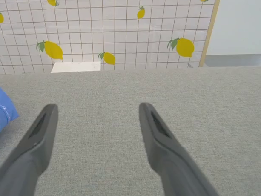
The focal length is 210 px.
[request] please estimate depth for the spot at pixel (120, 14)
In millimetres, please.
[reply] ~846 millimetres
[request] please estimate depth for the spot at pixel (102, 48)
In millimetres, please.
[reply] ~921 millimetres
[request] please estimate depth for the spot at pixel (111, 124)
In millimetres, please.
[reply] ~301 millimetres
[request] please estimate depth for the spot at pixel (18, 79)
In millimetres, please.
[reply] ~406 millimetres
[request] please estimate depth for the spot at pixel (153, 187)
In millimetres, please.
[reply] ~231 millimetres
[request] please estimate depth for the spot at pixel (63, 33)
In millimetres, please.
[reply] ~855 millimetres
